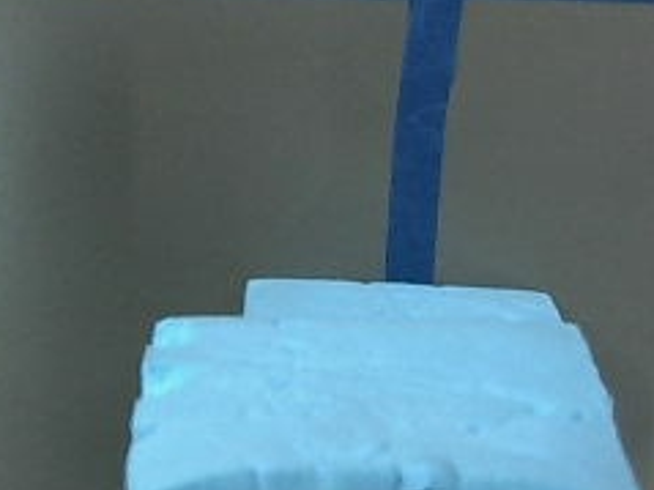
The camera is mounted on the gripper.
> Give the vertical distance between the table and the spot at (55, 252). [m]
Its height is 0.000 m.
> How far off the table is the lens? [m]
The camera is at 0.247 m.
